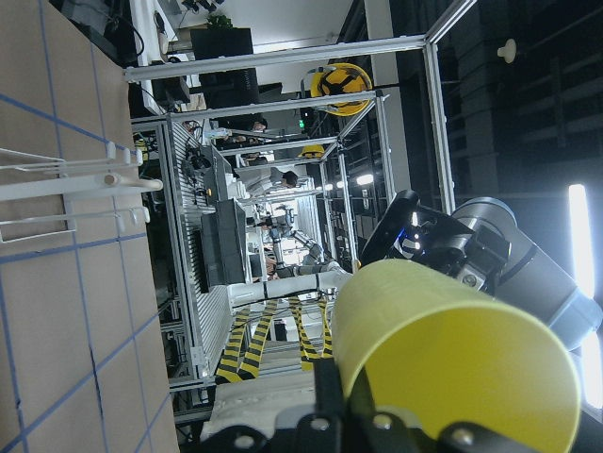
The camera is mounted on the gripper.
The surface at (24, 180) lies at roughly 67.6 cm from the camera.
The camera depth at the surface at (350, 319) is 16.2 cm.
The distance from the surface at (122, 431) to the surface at (65, 251) is 42.2 cm.
The surface at (83, 39) sits 100.1 cm from the camera.
Measured in 3D, the distance from the surface at (50, 235) to the surface at (350, 319) is 72.5 cm.
Checking the surface at (122, 431) against the surface at (50, 235), the one with less depth is the surface at (50, 235).
